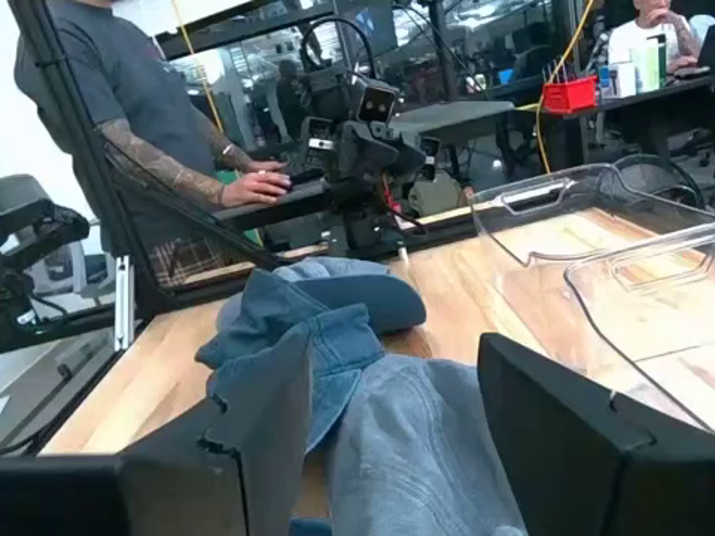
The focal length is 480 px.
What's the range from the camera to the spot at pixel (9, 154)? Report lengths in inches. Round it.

114 in

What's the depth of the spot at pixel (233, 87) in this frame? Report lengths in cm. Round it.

380 cm

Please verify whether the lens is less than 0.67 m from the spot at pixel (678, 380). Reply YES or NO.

YES

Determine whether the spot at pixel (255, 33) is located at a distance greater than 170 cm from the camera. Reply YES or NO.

YES

